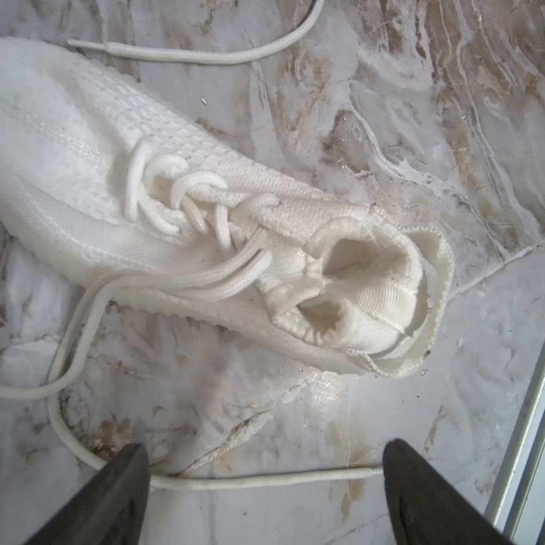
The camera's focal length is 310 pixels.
Question: How far in the gripper's pointing direction does the knit shoe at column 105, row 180 lie beyond the fingertips? (in m)
Answer: 0.070 m.

Question: Where does the knit shoe sit laterally compared with the fingertips? (in m)
Answer: 0.067 m left.

Question: Please report the up or down distance, in the wrist camera image, between the gripper's pointing line and the knit shoe. (in m)
Answer: 0.066 m up.

